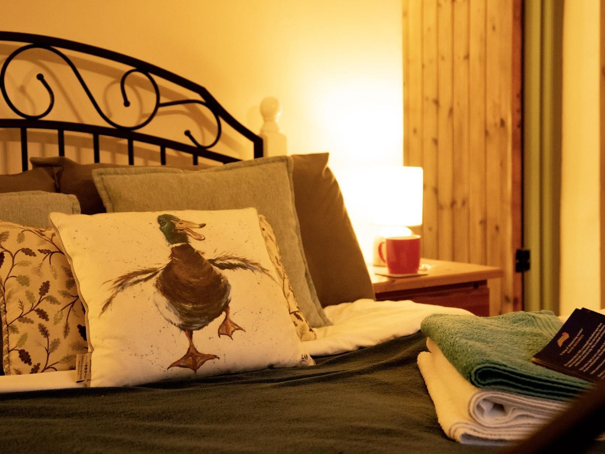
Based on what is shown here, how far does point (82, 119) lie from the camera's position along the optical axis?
2245 mm

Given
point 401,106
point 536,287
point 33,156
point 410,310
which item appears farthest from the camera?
point 536,287

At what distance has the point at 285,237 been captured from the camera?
71.1 inches

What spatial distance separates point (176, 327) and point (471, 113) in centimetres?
236

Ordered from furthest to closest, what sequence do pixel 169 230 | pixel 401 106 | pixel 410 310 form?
pixel 401 106
pixel 410 310
pixel 169 230

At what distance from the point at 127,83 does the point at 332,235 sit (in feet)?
2.65

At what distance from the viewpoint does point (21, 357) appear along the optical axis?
141cm

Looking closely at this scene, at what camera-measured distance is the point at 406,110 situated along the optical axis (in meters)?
3.65

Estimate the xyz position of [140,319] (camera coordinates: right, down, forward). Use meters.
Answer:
(-0.27, 0.16, 1.30)

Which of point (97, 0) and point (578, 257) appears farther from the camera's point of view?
point (578, 257)

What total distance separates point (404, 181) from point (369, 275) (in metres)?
0.42

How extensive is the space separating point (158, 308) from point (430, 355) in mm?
485

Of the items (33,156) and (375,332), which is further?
(33,156)

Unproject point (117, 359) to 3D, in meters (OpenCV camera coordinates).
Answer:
(-0.31, 0.22, 1.29)

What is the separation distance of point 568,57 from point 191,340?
2.40 metres

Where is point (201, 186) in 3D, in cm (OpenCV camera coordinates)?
(-23, -9, 175)

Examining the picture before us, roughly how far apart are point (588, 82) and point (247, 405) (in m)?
2.36

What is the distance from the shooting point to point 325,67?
258 cm

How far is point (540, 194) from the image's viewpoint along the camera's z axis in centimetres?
324

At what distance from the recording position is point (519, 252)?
3.30 metres

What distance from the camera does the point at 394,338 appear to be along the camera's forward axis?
1623 mm

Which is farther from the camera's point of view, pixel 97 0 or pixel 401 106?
pixel 401 106

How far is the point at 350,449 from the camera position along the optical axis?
98 cm
